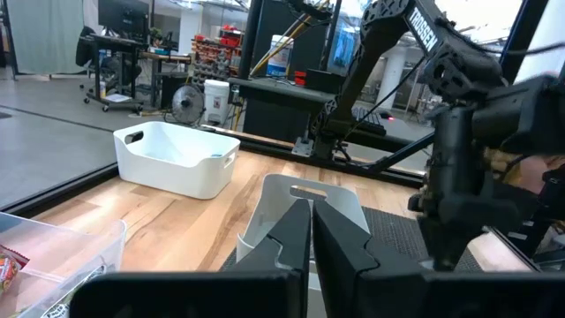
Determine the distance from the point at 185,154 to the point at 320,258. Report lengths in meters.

Roughly 0.601 m in a straight line.

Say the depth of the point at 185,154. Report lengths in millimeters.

It's 640 mm away.

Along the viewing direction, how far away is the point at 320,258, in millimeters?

I'd estimate 87 mm.

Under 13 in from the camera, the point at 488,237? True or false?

false

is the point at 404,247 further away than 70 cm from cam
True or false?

false

